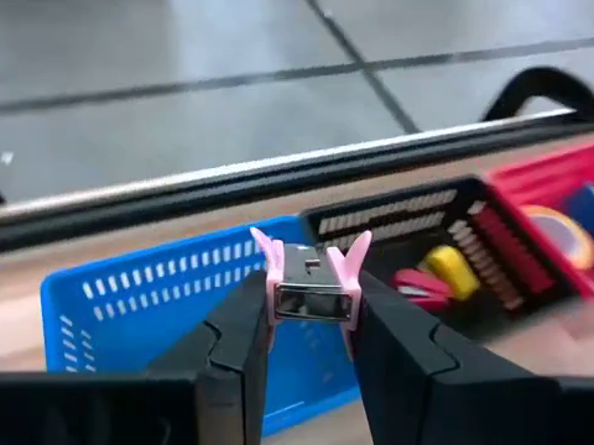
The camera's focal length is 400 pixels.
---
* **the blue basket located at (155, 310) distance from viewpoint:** 260 mm
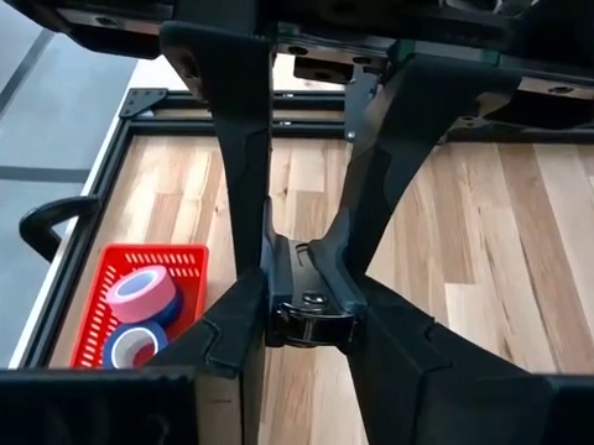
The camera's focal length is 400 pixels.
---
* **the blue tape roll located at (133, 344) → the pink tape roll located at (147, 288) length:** 54 mm
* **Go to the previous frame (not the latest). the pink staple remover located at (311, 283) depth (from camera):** 91 mm
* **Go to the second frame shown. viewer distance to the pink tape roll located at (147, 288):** 363 mm
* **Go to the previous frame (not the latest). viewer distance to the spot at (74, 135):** 1483 mm
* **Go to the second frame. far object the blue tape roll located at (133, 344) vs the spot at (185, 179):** The spot at (185, 179)
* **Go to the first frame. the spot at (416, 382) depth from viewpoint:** 62 mm
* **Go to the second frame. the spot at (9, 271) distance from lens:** 1381 mm
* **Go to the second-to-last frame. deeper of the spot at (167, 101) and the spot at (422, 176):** The spot at (167, 101)
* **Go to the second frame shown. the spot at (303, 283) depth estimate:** 101 mm
